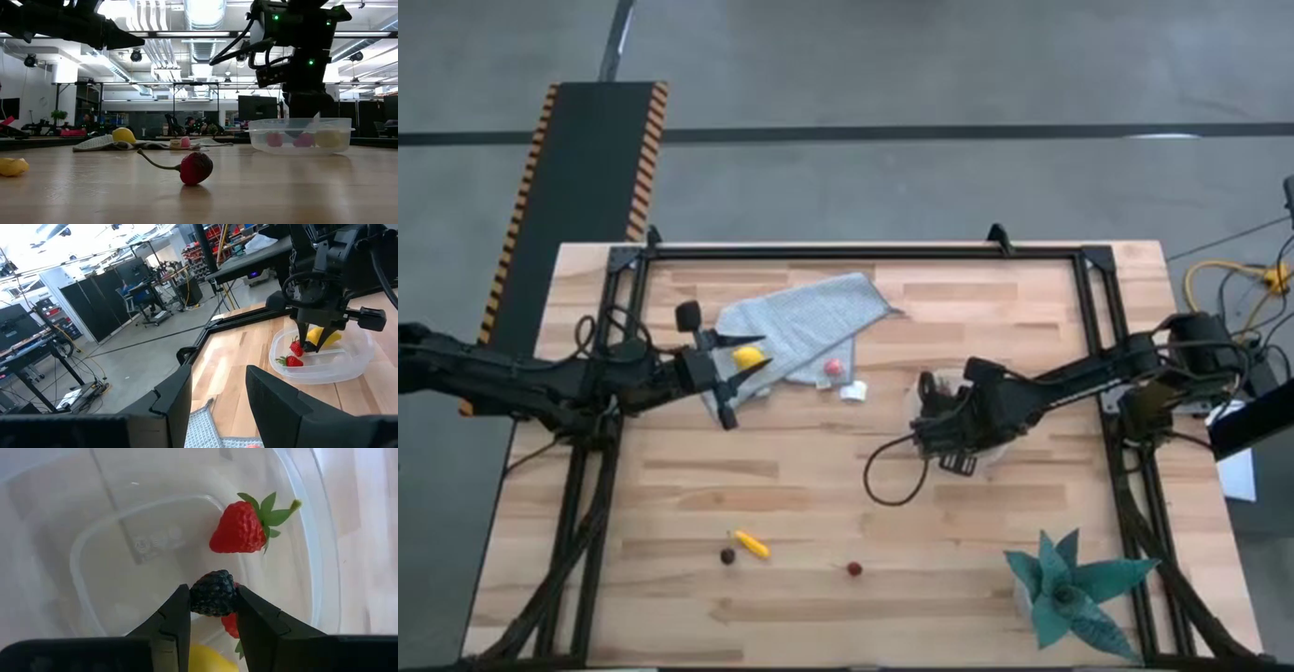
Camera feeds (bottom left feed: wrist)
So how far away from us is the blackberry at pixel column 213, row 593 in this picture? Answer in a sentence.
The depth of the blackberry at pixel column 213, row 593 is 9.7 cm.
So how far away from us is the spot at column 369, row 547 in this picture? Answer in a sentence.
The depth of the spot at column 369, row 547 is 22.1 cm.
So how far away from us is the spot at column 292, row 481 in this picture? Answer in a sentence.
The depth of the spot at column 292, row 481 is 16.5 cm.
